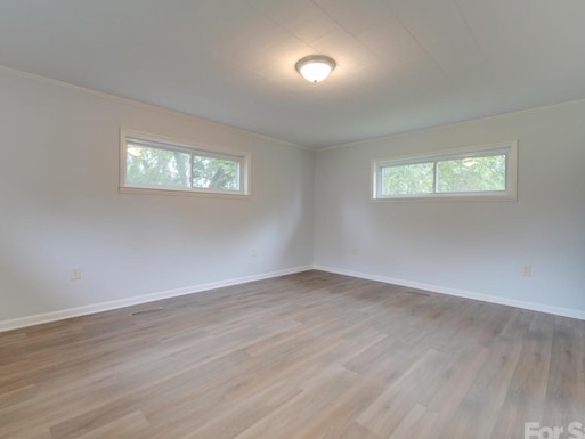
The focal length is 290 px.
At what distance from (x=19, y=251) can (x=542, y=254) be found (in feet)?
18.4

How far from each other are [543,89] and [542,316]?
2.44m

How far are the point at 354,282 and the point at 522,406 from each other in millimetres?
3048

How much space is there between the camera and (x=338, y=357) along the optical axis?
2344 millimetres

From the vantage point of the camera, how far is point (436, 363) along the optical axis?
2.32 m

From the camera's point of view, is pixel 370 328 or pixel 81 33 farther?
pixel 370 328

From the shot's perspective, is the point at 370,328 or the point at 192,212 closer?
the point at 370,328

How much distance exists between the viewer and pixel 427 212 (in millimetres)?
4492

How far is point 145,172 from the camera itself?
142 inches

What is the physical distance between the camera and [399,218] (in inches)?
188

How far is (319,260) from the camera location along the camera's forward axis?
590cm

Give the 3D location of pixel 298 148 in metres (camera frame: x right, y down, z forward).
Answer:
(0.09, -1.35, 5.55)

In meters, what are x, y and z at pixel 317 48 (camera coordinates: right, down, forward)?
(0.19, -1.34, 2.28)

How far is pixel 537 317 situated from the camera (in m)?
3.40

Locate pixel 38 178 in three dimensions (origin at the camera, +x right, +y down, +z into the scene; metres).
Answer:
(-2.50, -0.40, 2.73)

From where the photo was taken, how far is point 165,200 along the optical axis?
146 inches

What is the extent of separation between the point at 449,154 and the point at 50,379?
16.4 feet

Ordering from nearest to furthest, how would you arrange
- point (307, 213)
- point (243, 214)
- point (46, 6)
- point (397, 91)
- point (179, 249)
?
point (46, 6)
point (397, 91)
point (179, 249)
point (243, 214)
point (307, 213)

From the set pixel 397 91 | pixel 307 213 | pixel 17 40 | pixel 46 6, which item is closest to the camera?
pixel 46 6

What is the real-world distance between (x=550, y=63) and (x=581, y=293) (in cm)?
249

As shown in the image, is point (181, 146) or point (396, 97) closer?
point (396, 97)

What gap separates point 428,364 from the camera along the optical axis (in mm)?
2299

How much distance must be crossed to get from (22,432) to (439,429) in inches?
85.6
